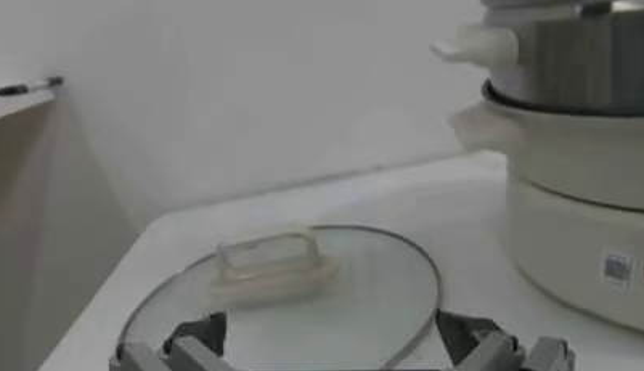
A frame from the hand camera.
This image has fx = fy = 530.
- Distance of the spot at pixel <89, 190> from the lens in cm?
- Measured from the camera, the spot at pixel <89, 190> is 77.5 cm away.
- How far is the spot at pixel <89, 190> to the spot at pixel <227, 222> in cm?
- The spot at pixel <89, 190> and the spot at pixel <227, 222> are 24.5 cm apart.
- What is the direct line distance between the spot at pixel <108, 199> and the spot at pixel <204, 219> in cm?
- The distance of the spot at pixel <108, 199> from the spot at pixel <204, 219> is about 17.5 cm.
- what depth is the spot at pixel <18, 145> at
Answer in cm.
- The distance between the lens and the spot at pixel <18, 145> is 75.2 cm.
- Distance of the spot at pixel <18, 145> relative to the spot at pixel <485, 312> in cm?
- The distance of the spot at pixel <485, 312> from the spot at pixel <18, 145> is about 68.4 cm.
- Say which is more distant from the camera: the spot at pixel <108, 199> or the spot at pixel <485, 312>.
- Ranking the spot at pixel <108, 199> and the spot at pixel <485, 312> by depth, the farther comes out as the spot at pixel <108, 199>.
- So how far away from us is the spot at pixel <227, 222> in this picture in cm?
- The scene depth at the spot at pixel <227, 222> is 68.4 cm.
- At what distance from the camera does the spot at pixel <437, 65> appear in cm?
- The spot at pixel <437, 65> appears at a camera distance of 70.8 cm.
